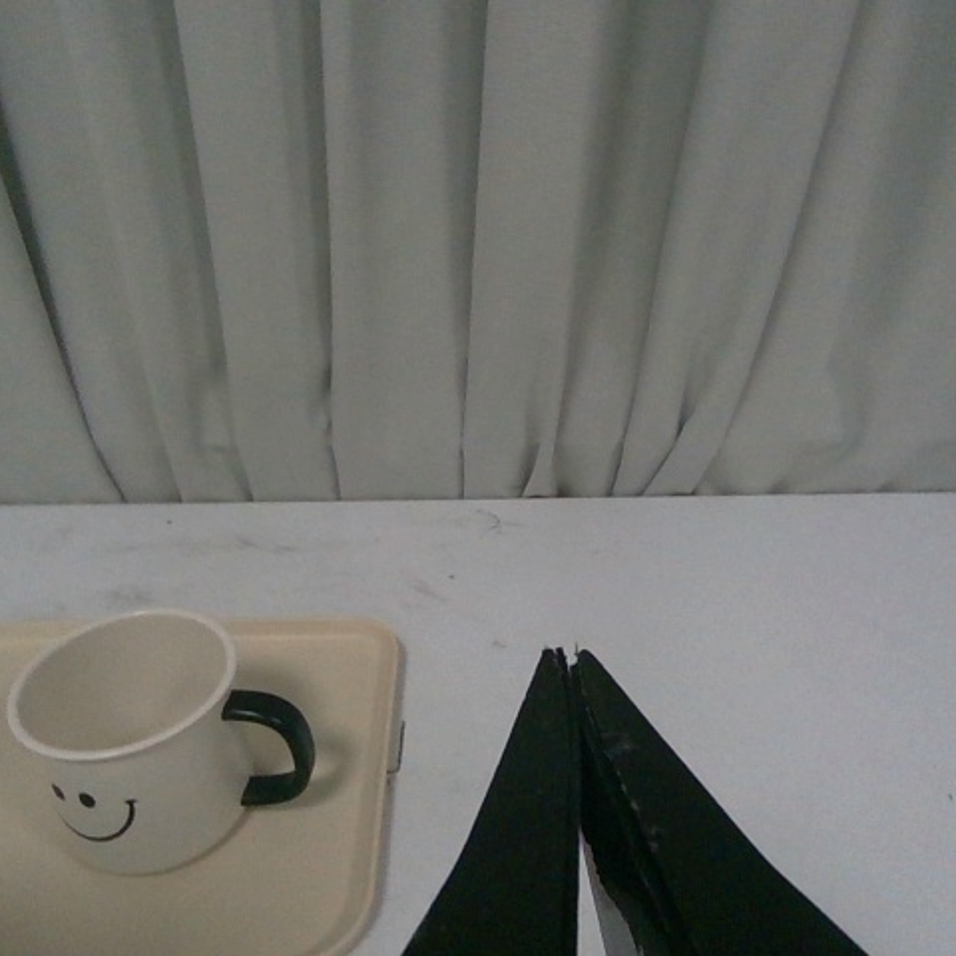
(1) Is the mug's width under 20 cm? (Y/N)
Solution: Y.
